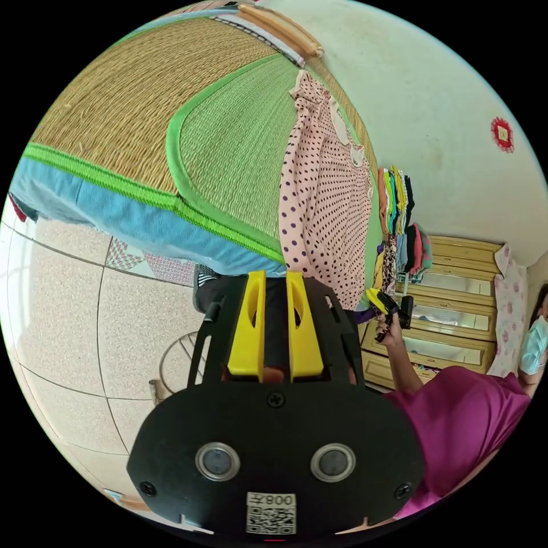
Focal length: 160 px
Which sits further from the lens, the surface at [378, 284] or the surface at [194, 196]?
The surface at [378, 284] sits farther back.

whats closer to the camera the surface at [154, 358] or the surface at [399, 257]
Going with the surface at [154, 358].

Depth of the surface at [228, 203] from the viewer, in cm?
Somewhere near 31.7 centimetres.

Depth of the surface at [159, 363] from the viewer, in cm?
107.6 centimetres, roughly.

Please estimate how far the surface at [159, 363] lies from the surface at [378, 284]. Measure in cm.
Straight line: 212.4 centimetres.

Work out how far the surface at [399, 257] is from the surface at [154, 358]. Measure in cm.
The distance is about 300.1 centimetres.

